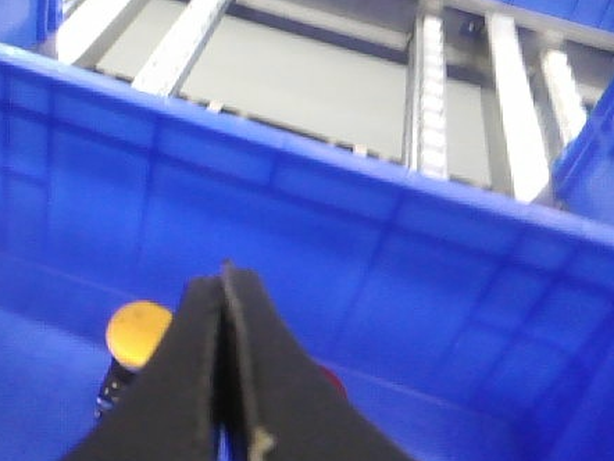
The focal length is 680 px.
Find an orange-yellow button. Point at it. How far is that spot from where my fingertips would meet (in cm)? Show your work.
Where the fingertips would meet: at (227, 326), depth: about 11.7 cm
Orange-yellow button: at (135, 331), depth: about 36.0 cm
Forward = object depth - fingertip depth = 36.0 - 11.7 = 24.3 cm
Right of the fingertips: about -4.2 cm
Down from the fingertips: about 6.9 cm
Straight-line distance = sqrt(forward^2 + right^2 + down^2) = sqrt(24.3^2 + (-4.2)^2 + 6.9^2) = 25.6 cm
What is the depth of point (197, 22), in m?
0.840
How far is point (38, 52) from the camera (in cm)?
66.9
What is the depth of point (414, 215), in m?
0.372
